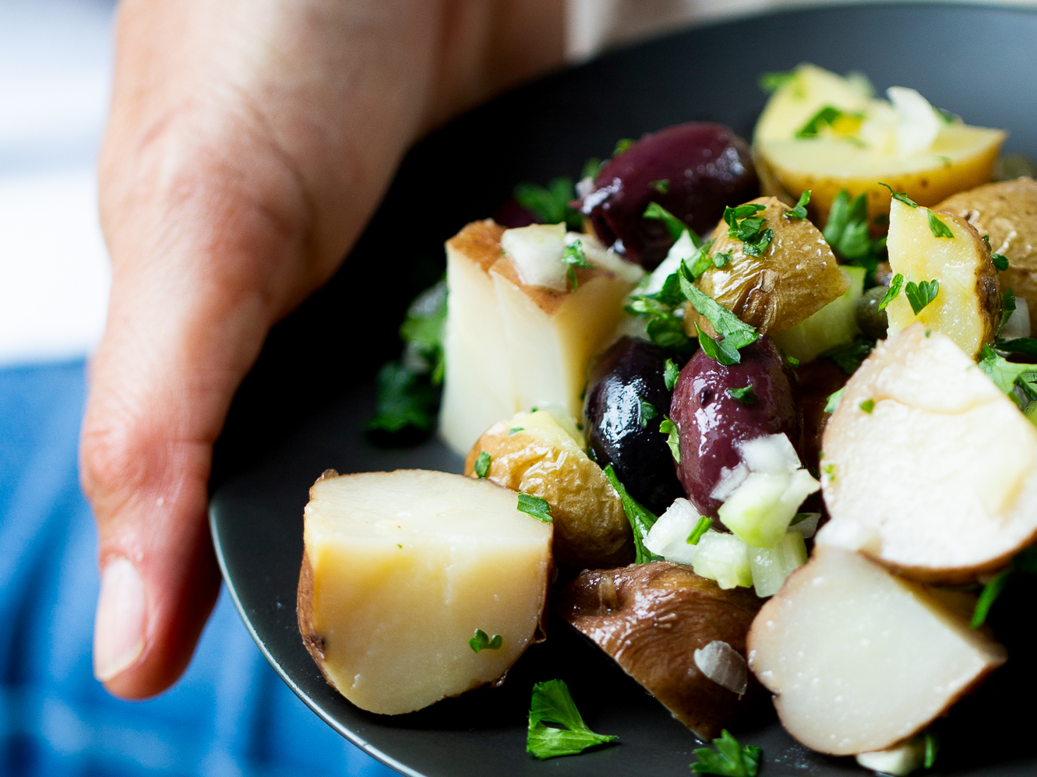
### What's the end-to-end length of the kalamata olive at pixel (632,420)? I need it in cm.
My estimate is 2.7 cm.

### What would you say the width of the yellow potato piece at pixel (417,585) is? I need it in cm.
It's about 3.7 cm across.

